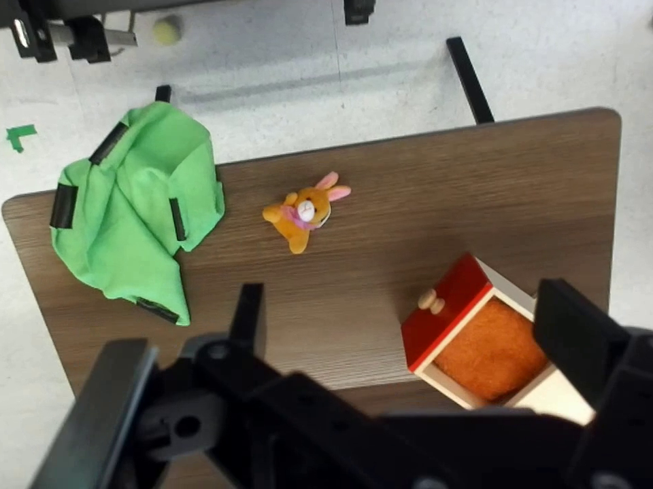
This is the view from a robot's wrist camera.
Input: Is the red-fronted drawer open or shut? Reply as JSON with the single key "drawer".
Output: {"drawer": "open"}
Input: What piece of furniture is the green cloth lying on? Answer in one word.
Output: Table
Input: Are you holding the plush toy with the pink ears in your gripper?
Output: No, the plush toy is lying on the table, clear of my gripper.
Input: What's the range from the camera to the point at (523,129), in meters?
Output: 0.483
Input: Estimate how far from the lens the spot at (427,300) is. Measure in meters.
Output: 0.505
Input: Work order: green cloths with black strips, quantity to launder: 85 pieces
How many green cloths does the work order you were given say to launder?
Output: The work order says to launder 85 pieces.
